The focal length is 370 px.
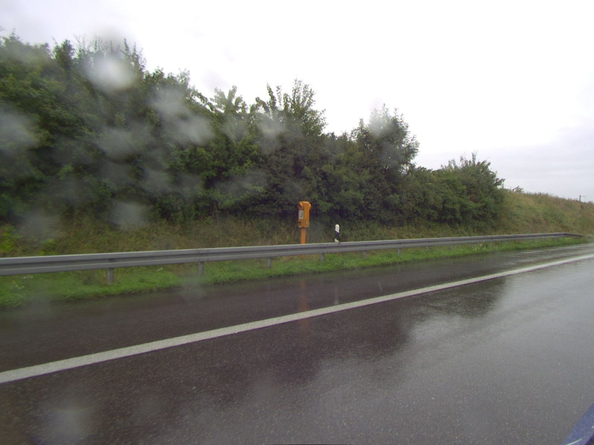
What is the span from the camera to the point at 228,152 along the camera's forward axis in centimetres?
1459

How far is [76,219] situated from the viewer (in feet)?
37.5

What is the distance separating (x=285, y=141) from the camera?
16044mm

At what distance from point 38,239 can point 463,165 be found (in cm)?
2724

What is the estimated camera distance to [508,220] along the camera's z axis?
26.8 meters

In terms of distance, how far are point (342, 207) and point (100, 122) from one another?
1077 centimetres

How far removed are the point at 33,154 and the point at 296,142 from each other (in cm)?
949

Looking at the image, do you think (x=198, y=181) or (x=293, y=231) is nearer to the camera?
(x=198, y=181)

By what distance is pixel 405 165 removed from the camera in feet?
68.5

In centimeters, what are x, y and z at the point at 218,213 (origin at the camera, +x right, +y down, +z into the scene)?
(-305, -35, 1452)

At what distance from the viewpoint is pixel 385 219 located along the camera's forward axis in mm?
19885

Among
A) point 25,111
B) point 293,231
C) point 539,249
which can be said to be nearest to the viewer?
point 25,111

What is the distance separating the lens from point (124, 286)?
25.2 feet

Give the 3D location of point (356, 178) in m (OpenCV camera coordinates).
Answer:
(2.83, -2.01, 17.44)

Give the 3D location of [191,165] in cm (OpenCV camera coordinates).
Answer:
(-378, -200, 1345)

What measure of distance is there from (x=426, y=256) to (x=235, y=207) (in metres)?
7.68

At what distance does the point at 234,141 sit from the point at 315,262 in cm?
577

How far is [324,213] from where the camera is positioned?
16.5 m

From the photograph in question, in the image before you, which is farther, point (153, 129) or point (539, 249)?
point (539, 249)

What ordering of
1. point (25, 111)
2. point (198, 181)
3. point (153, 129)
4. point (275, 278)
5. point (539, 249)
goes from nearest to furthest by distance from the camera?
point (275, 278) → point (25, 111) → point (153, 129) → point (198, 181) → point (539, 249)

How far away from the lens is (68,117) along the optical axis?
34.1ft

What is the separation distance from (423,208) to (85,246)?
1708 centimetres
